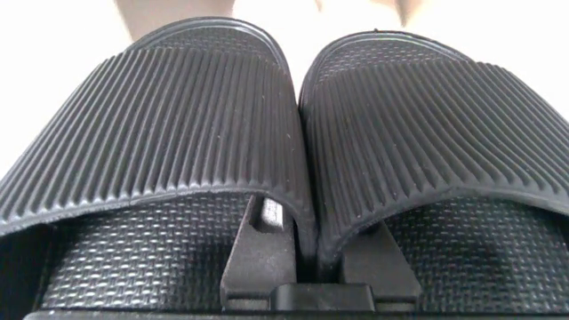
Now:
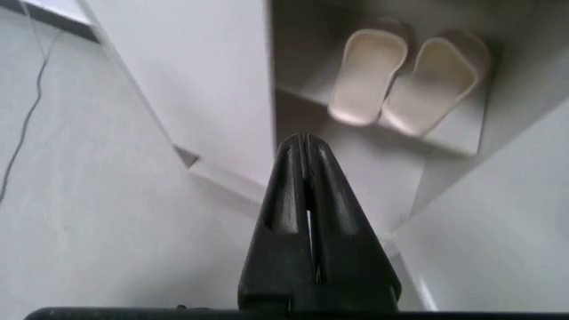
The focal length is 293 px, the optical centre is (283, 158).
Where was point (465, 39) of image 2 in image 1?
out of view
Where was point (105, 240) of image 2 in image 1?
out of view
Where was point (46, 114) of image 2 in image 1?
out of view
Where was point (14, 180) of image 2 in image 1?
out of view
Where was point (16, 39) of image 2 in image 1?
out of view
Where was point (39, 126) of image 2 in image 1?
out of view
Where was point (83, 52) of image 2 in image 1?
out of view
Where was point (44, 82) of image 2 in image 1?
out of view
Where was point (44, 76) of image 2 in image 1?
out of view
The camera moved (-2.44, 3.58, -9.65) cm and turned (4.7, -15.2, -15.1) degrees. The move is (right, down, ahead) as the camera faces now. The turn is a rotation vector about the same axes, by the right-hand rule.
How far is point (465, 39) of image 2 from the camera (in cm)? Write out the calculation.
Same point in image 1: out of view, so can't triangulate
Depth by eye ~ 49.2 cm
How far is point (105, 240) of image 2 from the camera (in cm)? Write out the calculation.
Same point in image 1: out of view, so can't triangulate
Depth by eye ~ 78.8 cm
